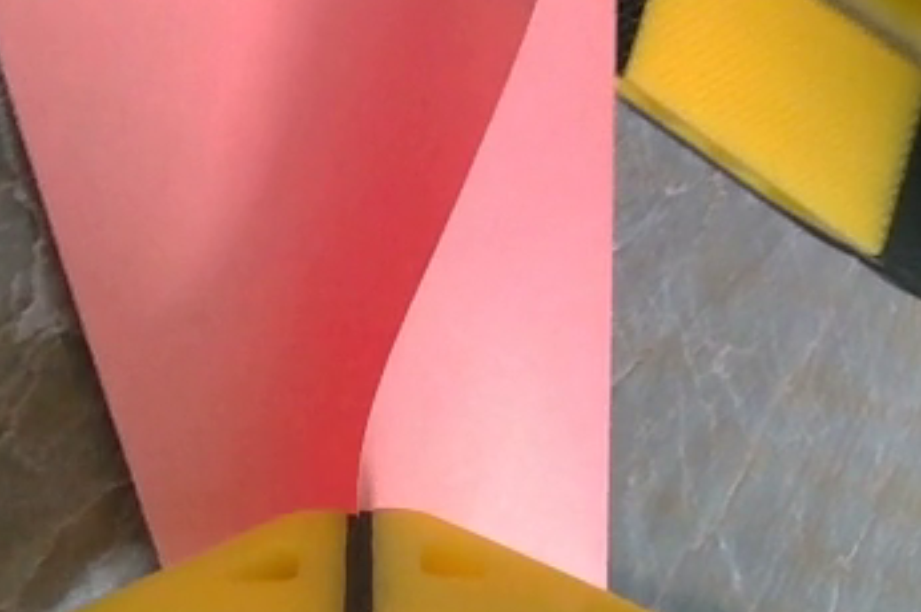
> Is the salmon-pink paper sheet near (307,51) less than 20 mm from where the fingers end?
no
